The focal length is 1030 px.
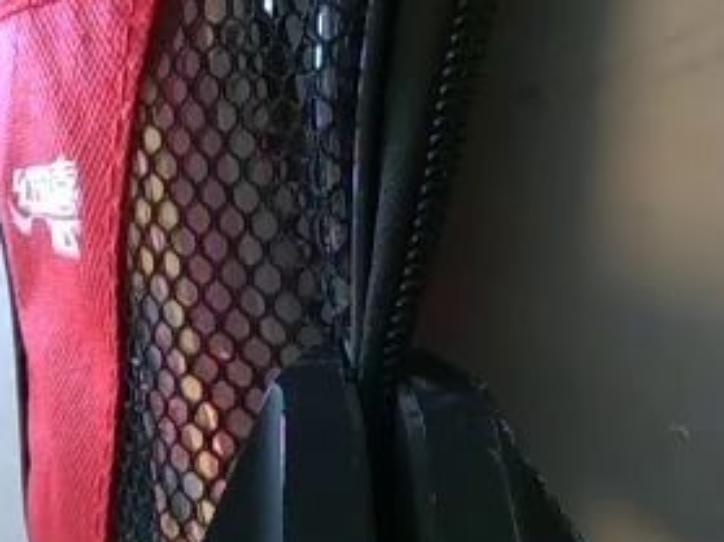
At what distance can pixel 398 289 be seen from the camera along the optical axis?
0.12m

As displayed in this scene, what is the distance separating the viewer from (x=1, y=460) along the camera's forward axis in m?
0.30

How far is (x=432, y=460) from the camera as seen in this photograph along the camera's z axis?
101mm

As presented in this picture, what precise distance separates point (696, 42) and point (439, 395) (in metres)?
0.06

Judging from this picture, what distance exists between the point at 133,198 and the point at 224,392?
0.03 meters

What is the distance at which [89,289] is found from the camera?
15.5 centimetres

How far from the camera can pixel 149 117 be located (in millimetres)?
141

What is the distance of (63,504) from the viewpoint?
0.17 meters

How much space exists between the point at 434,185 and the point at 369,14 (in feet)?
0.07

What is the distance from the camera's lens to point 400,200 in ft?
0.38

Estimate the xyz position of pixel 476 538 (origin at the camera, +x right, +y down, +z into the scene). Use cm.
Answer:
(1.0, 2.4, 9.3)

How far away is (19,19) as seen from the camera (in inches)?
6.35

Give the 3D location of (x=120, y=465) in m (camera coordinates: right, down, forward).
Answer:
(-0.037, 0.030, 0.155)

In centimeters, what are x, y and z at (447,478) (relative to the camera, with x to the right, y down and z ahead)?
(0.8, 2.0, 9.9)

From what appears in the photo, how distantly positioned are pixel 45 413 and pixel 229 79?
0.237 feet

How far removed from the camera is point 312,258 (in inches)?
4.98
